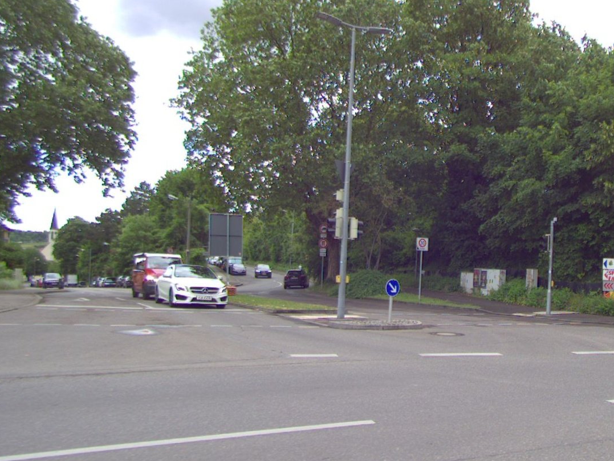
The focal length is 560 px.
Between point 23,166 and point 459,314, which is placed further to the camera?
point 23,166

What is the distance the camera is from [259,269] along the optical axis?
65.3 meters

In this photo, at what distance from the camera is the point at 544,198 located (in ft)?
81.3

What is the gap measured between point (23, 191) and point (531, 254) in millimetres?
28885

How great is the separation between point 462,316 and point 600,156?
8.43 meters

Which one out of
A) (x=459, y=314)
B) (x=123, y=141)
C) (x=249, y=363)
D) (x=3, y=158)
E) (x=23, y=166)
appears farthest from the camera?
(x=123, y=141)

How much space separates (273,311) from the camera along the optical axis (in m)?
17.1

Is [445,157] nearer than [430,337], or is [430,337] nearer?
[430,337]

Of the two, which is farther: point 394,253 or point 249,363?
point 394,253

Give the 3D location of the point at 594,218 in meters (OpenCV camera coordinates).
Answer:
(11.39, -0.52, 20.99)

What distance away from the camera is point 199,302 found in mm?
20308

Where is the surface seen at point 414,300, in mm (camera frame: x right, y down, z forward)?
(4945, 3053, 25140)

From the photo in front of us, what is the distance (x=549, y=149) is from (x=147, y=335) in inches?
735

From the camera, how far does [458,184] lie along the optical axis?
31816 millimetres

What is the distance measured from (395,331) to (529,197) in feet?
50.1

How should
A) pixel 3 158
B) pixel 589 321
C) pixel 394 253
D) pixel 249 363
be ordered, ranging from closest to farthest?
pixel 249 363, pixel 589 321, pixel 3 158, pixel 394 253

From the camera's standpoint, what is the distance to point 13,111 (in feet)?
94.7

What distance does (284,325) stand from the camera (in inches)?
507

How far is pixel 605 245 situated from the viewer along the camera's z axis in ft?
67.8

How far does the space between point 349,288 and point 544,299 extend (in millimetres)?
12871

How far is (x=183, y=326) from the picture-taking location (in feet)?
39.7

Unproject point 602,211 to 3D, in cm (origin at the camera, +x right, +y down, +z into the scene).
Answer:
(1125, -73, 2013)

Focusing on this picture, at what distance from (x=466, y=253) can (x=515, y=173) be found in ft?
29.2
